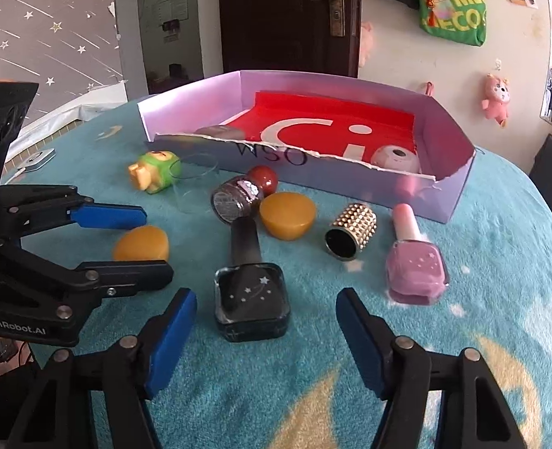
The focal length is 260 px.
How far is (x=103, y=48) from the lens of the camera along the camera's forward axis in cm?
50.7

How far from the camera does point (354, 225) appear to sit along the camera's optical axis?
140mm

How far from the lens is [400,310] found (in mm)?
120

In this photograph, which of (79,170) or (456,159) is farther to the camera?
(79,170)

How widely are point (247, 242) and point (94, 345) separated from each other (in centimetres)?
10.6

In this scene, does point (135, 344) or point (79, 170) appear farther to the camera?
point (79, 170)

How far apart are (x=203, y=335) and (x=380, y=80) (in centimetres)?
130.5

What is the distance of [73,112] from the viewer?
1.668 ft

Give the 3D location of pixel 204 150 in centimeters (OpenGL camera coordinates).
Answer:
(-6.4, 6.6, -21.3)

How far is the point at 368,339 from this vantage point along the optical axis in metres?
0.074

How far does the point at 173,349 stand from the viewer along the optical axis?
0.076 metres

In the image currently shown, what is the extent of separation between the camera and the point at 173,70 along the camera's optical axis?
356.7 cm

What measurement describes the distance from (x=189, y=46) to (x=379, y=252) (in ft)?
14.540

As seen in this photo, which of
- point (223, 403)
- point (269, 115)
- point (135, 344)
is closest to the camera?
point (135, 344)

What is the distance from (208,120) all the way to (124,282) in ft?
0.952

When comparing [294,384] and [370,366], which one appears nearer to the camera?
[370,366]

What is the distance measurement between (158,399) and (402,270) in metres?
0.136

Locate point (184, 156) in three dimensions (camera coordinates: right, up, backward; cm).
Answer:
(-8.9, 6.7, -23.0)

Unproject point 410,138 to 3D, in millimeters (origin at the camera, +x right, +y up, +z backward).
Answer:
(180, 114, -290)

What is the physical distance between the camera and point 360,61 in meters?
0.960

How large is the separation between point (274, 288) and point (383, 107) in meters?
0.321

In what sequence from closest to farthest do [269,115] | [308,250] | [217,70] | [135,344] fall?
[135,344] < [308,250] < [269,115] < [217,70]

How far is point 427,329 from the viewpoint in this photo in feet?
0.359
